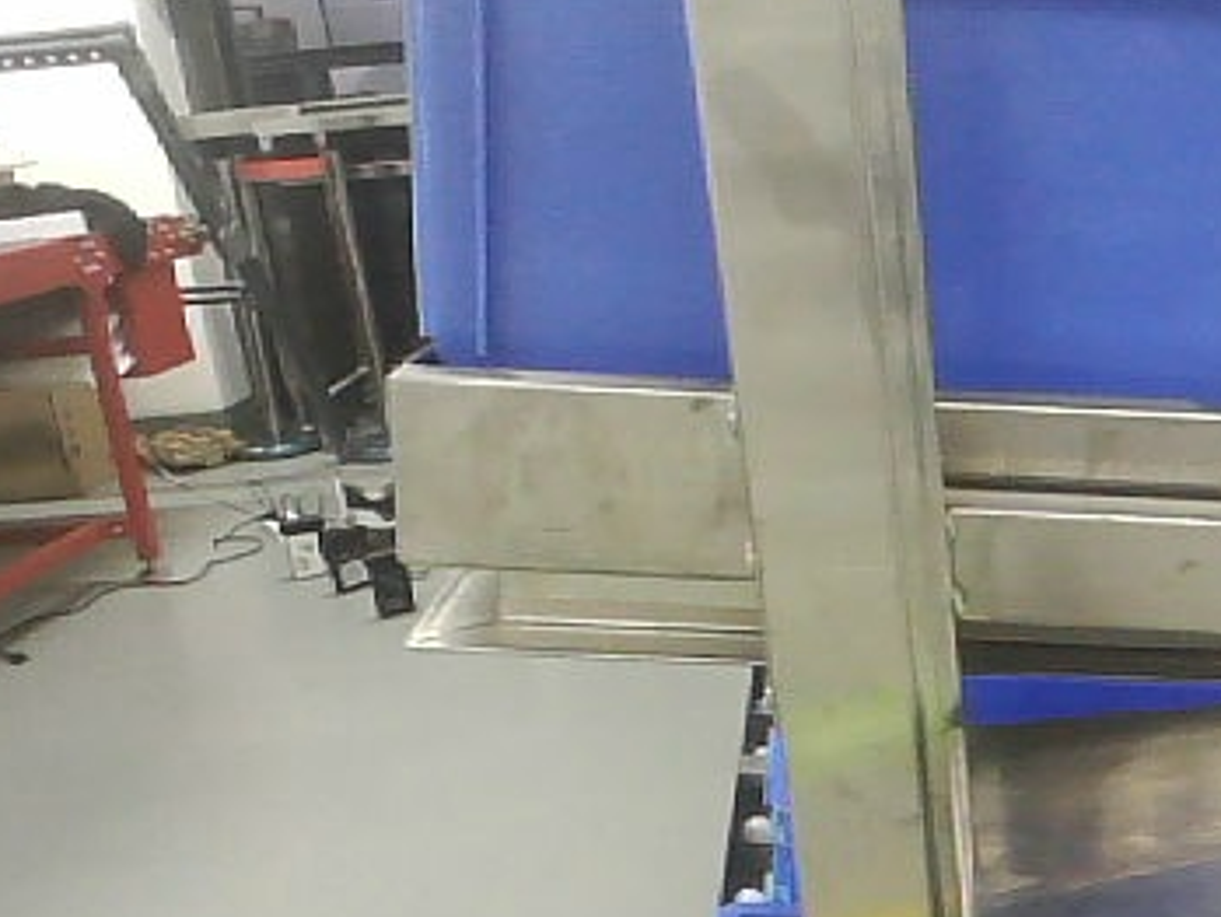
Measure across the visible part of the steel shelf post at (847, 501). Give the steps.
Actual size ≈ 6.1 cm
Edges: (753, 511), (941, 493)
Size in pixels = √((941 - 753)² + (511 - 493)²) = 189 px
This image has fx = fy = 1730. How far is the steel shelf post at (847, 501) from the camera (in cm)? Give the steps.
Depth = focal length · actual size / size in pixels = 1730 · 6.1 / 189 = 55.8 cm
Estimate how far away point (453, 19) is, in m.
0.599
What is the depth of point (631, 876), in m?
2.321
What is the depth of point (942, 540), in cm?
57.1
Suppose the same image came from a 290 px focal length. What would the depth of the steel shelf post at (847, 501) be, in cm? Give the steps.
Depth = focal length · actual size / size in pixels = 290 · 6.1 / 189 = 9.4 cm
